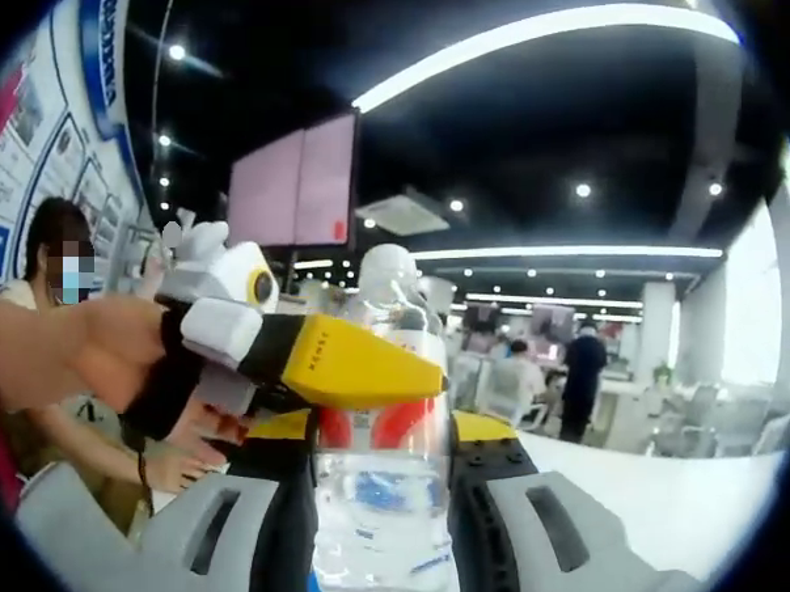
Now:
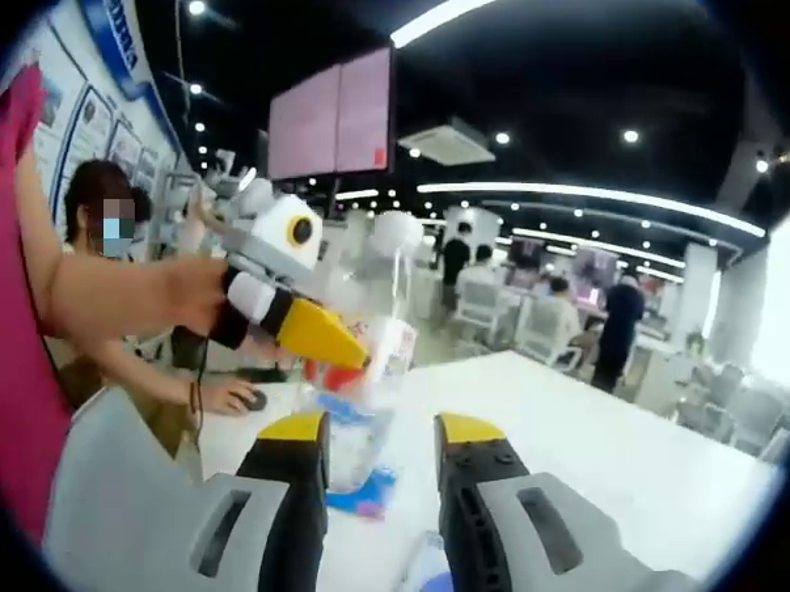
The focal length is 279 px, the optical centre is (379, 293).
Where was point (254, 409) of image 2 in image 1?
hidden
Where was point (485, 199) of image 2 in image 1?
[439, 267]
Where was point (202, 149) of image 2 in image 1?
[164, 206]
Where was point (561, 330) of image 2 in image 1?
[523, 389]
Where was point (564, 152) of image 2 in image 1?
[516, 215]
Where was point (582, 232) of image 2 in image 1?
[536, 291]
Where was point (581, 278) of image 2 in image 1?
[538, 336]
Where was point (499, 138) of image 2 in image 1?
[453, 205]
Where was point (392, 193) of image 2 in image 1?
[346, 263]
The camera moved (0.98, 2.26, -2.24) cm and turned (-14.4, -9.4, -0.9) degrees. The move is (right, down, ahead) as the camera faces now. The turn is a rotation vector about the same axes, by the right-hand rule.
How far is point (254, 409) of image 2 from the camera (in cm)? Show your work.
In image 1: hidden, so can't triangulate
Estimated depth ~ 46.6 cm
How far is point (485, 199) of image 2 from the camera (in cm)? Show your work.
In image 1: (439, 267)
Lens distortion: too large to triangulate
Estimated depth ~ 523.1 cm
